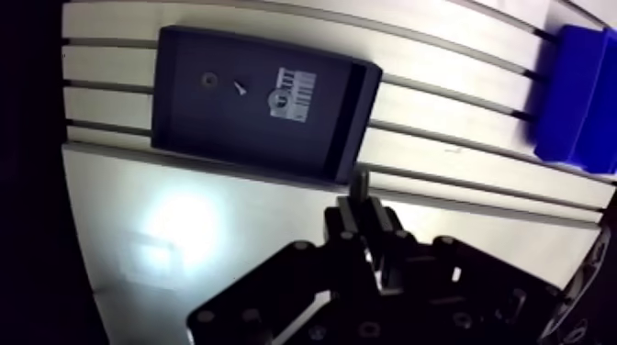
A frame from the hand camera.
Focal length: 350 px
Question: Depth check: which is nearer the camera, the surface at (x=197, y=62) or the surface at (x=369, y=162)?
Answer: surface at (x=197, y=62)

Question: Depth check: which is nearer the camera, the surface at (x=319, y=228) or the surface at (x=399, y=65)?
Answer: surface at (x=399, y=65)

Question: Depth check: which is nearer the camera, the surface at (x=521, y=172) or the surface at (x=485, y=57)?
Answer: surface at (x=485, y=57)

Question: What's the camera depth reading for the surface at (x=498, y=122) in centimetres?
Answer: 35.2

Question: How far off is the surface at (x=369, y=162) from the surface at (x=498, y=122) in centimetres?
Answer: 16.0

